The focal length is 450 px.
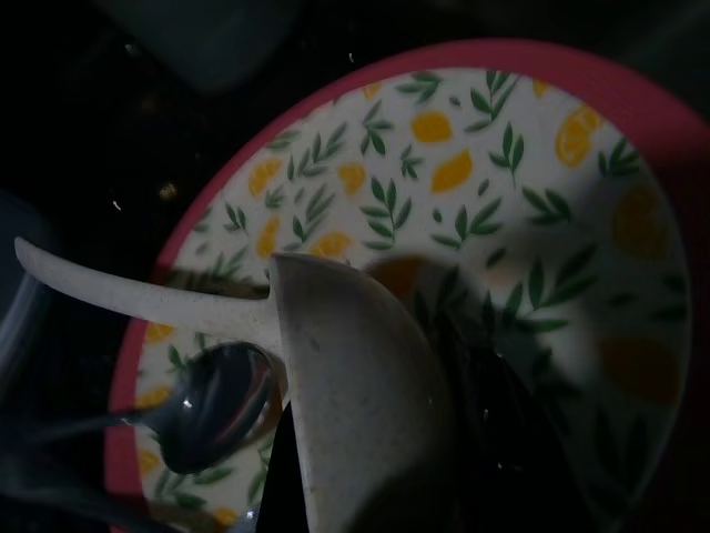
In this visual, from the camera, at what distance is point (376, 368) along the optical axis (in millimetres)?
72

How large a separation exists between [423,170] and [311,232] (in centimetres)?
5.1

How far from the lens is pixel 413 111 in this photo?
6.94 inches

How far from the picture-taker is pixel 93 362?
23.5cm

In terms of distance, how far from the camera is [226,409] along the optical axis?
0.429ft

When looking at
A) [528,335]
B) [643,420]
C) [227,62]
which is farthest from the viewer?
[227,62]

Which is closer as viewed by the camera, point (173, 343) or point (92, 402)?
point (173, 343)

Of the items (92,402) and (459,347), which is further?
(92,402)

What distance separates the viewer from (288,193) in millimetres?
199

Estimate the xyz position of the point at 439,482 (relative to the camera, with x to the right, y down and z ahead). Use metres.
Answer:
(0.012, 0.034, 0.070)

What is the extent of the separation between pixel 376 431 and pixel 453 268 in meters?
0.08

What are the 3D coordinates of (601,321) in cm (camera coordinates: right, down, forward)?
(5.8, 1.4, 10.9)

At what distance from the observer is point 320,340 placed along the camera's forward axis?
0.07 meters

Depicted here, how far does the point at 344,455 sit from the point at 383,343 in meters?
0.02

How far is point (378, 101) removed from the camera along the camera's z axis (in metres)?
0.19

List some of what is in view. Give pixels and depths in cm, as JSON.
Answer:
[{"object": "metal spoon", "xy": [211, 418], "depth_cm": 13.4}, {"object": "white soup spoon", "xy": [344, 378], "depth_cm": 6.9}]

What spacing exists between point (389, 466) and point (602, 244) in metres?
0.09

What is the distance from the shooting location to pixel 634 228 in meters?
0.11
